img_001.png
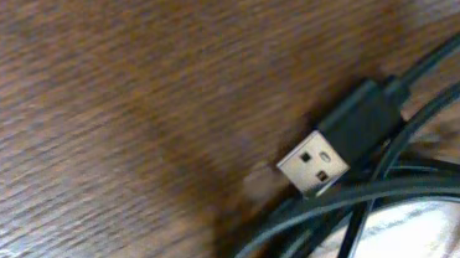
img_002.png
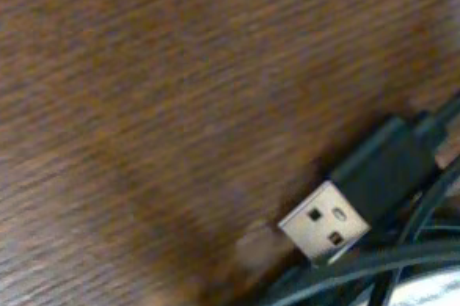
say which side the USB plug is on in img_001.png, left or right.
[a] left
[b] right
[b] right

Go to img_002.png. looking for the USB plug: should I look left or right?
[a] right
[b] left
[a] right

